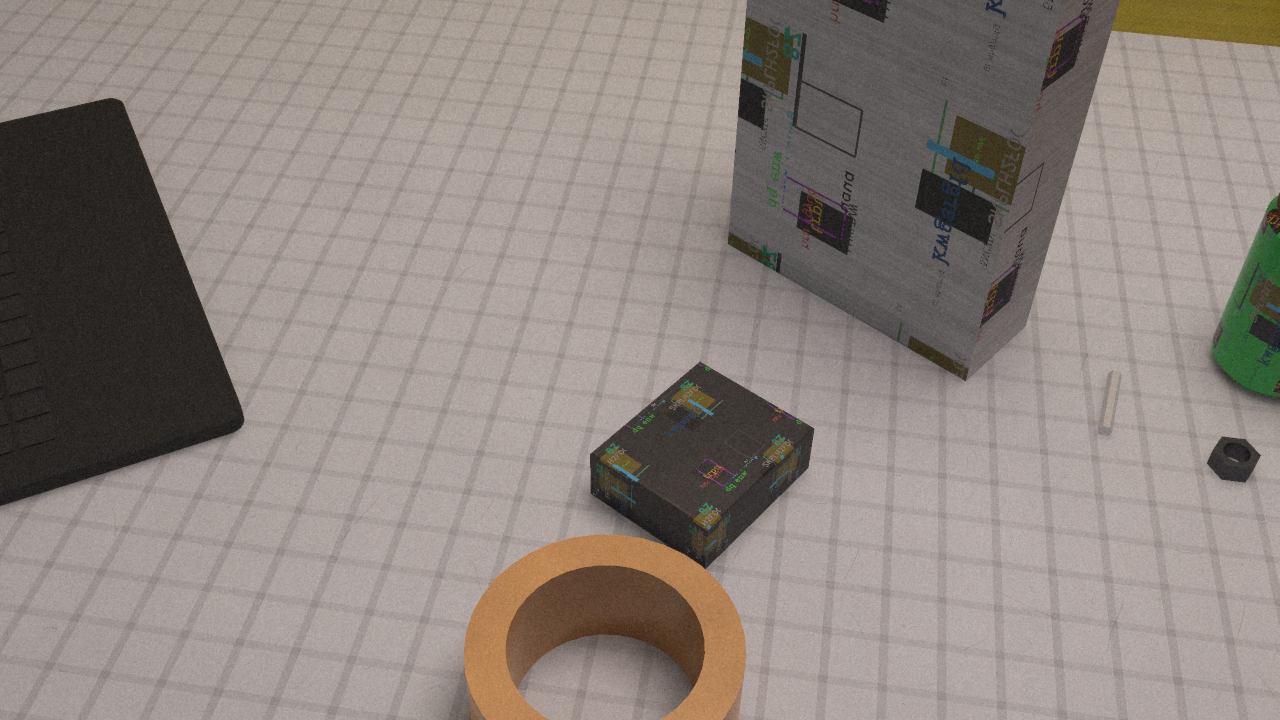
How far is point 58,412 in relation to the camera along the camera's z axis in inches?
25.60

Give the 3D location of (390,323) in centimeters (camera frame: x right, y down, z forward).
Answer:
(-13.2, -1.9, 71.7)

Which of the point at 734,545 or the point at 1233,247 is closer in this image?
the point at 734,545

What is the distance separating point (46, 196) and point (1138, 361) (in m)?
0.607

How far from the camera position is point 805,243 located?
0.723 meters

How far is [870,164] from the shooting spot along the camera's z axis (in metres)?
0.661

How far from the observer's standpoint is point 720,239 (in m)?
0.772

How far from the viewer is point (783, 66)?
0.668 metres

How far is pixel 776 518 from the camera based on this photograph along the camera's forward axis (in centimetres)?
62.6

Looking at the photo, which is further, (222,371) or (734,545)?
(222,371)

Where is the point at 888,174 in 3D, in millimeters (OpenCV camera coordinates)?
(120, -90, 656)

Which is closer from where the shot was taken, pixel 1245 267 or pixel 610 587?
pixel 610 587

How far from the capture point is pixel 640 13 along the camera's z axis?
95.2 centimetres

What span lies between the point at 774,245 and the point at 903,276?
0.277 feet

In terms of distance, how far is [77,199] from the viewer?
0.770 meters

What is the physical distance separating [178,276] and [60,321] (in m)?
0.063

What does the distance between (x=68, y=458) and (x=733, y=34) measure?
523 mm
